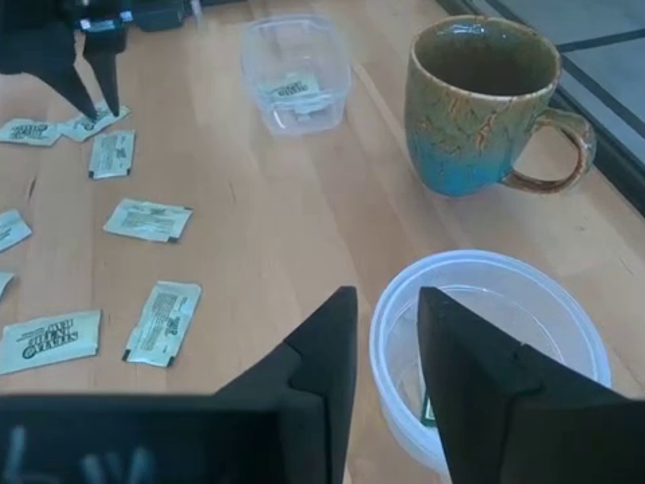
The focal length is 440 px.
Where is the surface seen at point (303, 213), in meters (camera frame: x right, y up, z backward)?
(-0.015, 0.024, -0.358)

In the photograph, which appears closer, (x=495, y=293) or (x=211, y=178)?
(x=495, y=293)

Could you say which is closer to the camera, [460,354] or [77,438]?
[77,438]

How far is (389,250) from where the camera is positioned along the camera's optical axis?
0.33 metres

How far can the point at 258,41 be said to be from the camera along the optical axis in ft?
1.56

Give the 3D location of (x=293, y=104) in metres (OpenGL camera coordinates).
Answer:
(-0.026, 0.124, -0.394)

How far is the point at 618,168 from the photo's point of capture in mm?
360

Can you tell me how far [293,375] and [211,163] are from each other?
0.36m

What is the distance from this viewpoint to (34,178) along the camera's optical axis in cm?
39.1

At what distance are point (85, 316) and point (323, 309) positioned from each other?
0.27 m

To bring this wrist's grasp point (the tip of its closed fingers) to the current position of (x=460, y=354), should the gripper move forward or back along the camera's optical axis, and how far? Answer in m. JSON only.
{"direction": "back", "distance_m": 0.032}

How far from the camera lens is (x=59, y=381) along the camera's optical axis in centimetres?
28.0

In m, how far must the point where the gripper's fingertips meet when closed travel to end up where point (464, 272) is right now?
0.14

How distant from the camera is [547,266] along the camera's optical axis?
319mm

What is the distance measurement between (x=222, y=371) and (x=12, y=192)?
256 millimetres

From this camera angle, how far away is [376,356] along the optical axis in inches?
7.64

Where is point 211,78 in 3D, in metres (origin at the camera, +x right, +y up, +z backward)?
(-0.120, 0.177, -0.477)

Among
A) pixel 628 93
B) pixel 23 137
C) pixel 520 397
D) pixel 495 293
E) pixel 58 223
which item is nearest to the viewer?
pixel 520 397

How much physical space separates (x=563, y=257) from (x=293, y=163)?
236 mm

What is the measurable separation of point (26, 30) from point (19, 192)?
144 mm

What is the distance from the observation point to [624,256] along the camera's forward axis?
12.68 inches

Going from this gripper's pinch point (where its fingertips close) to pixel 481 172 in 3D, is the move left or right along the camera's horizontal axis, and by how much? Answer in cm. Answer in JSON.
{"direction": "right", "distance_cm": 10.4}

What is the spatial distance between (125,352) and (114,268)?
7.2 centimetres

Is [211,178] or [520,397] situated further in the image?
[211,178]

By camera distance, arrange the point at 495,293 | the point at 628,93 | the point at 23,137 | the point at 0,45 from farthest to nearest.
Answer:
1. the point at 628,93
2. the point at 23,137
3. the point at 0,45
4. the point at 495,293

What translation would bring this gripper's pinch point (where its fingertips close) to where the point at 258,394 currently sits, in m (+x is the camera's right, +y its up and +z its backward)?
(-0.024, -0.002, 0.050)

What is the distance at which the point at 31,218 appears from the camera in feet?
1.19
